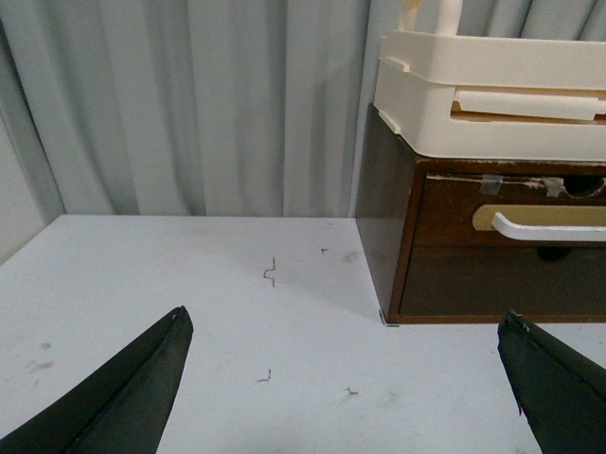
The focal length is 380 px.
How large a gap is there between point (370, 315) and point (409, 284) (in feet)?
0.250

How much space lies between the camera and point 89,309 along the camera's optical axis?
48.0 centimetres

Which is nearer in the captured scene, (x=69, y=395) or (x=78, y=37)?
(x=69, y=395)

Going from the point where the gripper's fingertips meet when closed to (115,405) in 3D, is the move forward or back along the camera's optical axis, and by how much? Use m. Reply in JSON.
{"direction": "back", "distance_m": 0.033}

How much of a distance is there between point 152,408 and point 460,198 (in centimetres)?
35.6

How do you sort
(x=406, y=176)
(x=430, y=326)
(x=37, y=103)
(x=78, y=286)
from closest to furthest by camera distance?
(x=406, y=176) → (x=430, y=326) → (x=78, y=286) → (x=37, y=103)

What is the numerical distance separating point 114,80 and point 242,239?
31.1cm

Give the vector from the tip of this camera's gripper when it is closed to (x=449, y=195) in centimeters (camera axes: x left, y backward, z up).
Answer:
(-13.6, -27.0, 5.8)

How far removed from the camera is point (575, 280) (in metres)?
0.436

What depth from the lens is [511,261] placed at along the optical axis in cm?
41.7

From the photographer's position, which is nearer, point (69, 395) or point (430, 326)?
point (69, 395)

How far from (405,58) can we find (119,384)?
1.419 ft

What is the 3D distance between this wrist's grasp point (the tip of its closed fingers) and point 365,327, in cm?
37.6

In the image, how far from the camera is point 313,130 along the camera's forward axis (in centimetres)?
61.3

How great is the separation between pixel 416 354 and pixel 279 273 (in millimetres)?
222

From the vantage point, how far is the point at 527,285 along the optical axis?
43.6 cm

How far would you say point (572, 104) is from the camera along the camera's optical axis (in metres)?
0.342

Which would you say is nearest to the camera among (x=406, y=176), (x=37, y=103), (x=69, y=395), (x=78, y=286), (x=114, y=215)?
(x=69, y=395)

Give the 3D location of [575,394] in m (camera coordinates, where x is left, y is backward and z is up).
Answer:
(-0.055, -0.075, -0.033)

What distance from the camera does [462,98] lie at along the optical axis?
338 millimetres

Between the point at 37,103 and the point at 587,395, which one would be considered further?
the point at 37,103

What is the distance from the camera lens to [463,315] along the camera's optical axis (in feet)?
1.503

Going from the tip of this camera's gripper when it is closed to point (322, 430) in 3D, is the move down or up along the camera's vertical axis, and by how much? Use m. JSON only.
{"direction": "down", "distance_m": 0.161}

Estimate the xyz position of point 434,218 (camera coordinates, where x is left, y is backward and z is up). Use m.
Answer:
(-0.134, -0.385, 0.014)

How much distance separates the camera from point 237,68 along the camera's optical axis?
56.3 cm

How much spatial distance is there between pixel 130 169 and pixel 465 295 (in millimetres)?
560

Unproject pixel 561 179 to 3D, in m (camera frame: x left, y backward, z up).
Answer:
(-0.256, -0.371, 0.053)
